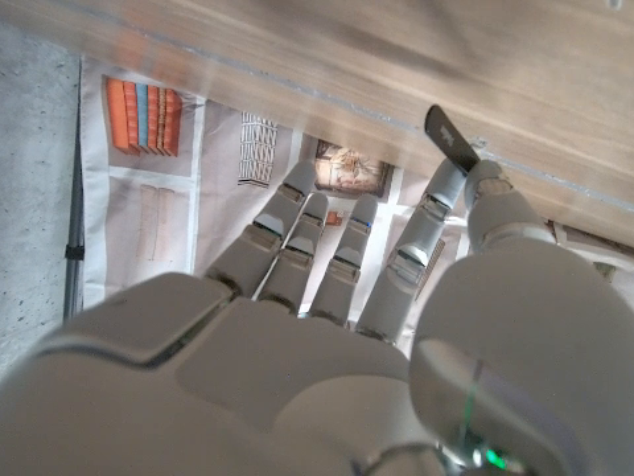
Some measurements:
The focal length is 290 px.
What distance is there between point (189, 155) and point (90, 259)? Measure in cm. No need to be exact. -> 29 cm
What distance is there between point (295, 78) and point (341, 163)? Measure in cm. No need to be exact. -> 29 cm
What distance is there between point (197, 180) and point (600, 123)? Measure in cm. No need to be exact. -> 58 cm
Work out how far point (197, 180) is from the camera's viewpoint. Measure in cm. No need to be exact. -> 59 cm
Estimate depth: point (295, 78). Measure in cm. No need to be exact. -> 25 cm
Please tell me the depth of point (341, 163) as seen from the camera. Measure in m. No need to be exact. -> 0.53 m
